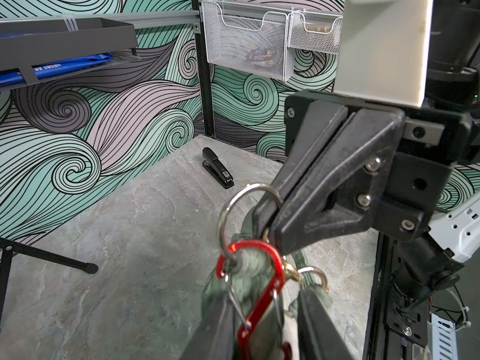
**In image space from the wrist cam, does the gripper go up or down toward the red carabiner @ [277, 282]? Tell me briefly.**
Camera frame says up.

